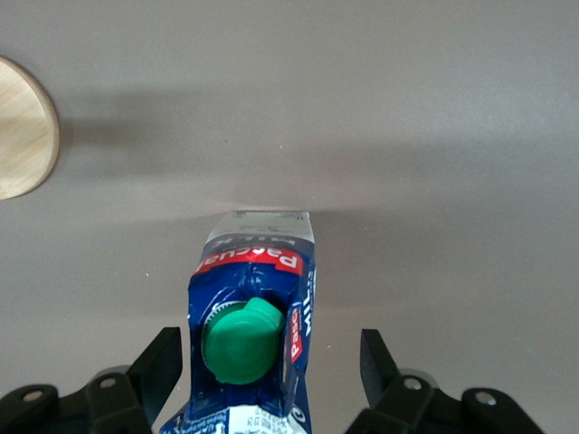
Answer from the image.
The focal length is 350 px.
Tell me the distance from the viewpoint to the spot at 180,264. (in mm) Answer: 336 mm
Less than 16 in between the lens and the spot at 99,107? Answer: yes
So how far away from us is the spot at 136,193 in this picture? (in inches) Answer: 12.6 in
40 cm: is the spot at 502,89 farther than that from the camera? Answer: no
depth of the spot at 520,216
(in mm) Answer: 334 mm
